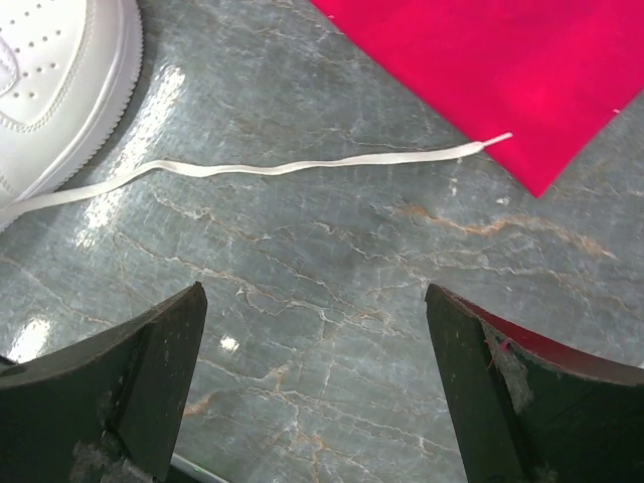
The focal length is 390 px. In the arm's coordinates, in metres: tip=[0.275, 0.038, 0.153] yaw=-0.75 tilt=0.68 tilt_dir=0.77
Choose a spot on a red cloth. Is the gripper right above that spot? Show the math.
Red cloth: pixel (502, 61)
Going straight down, the gripper lands at: (309, 235)
Gap right in the image ≈ 0.128 m
Gap up in the image ≈ 0.116 m
Image right, in the arm's axes = (cos(yaw), sin(yaw)) = (cos(-0.75), sin(-0.75)) = (0.732, -0.682)
Image up, in the arm's axes = (-sin(yaw), cos(yaw)) = (0.682, 0.732)
Move = gap right · image right + gap up · image up = 0.128 · (0.732, -0.682) + 0.116 · (0.682, 0.732) = (0.173, -0.002) m
Goal = tip + move = (0.275, 0.038) + (0.173, -0.002) = (0.448, 0.036) m
Length of the move = √(0.173² + (-0.002)²) = 0.173 m
Lined up (within 0.02 m)? 0.173 ≥ 0.02, so no
